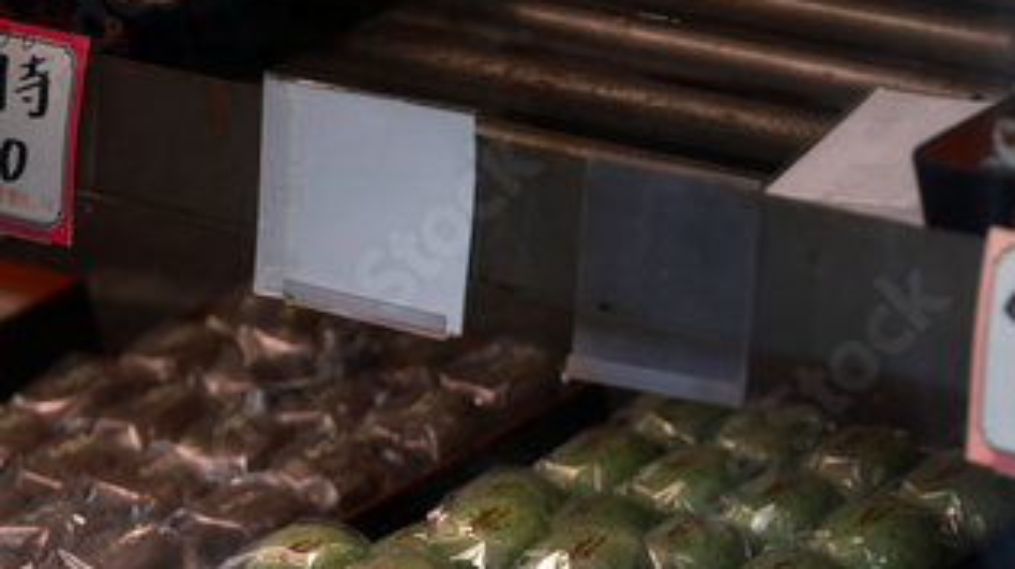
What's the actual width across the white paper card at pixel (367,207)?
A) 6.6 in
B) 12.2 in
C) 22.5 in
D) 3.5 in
D
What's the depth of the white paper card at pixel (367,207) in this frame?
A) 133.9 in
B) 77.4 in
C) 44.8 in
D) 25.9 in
C
